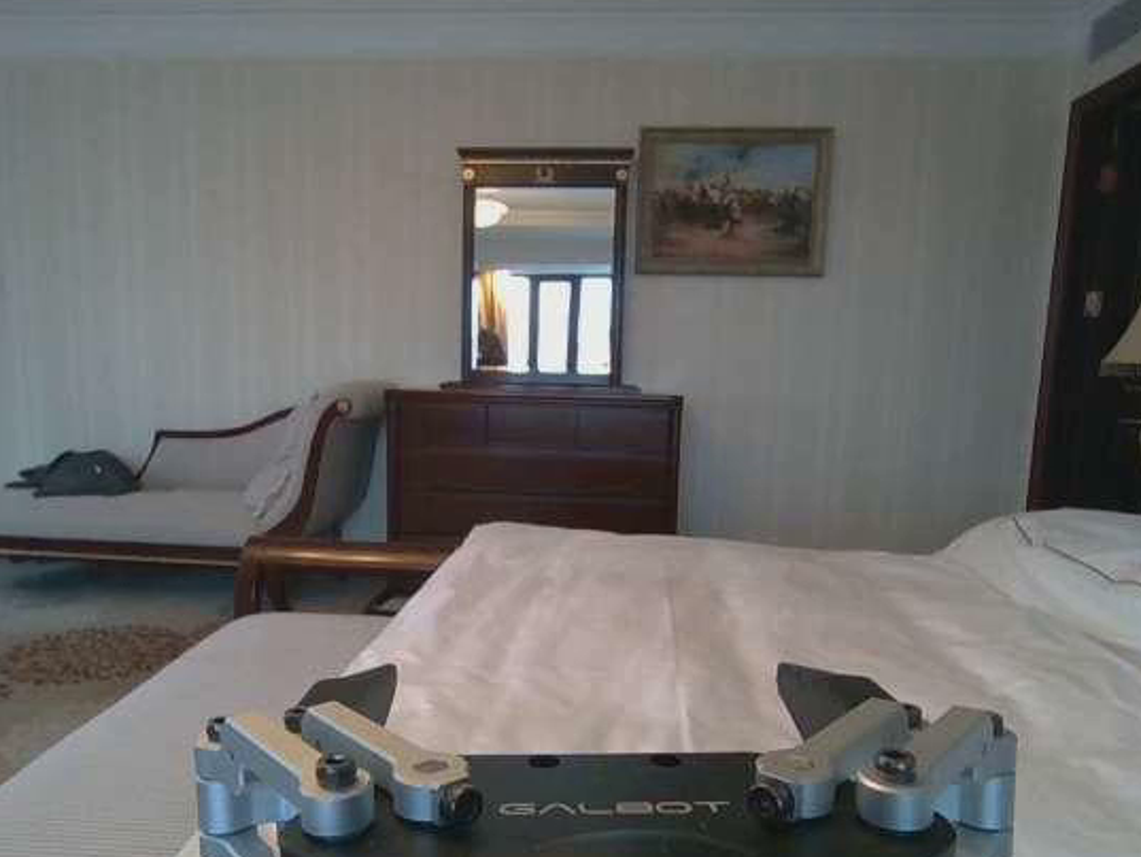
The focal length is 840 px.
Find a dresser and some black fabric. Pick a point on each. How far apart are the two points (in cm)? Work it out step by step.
Dresser: pixel (574, 458), depth: about 327.0 cm
Black fabric: pixel (79, 473), depth: about 354.7 cm
Offset in the image plane: about 209.7 cm
Depth offset = 354.7 - 327.0 = 27.7 cm
Distance = sqrt(offset in the image plane^2 + depth offset^2) = sqrt(209.7^2 + 27.7^2) = 211.5 cm
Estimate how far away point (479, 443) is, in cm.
328.1
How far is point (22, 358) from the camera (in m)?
3.814
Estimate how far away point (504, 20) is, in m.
3.490
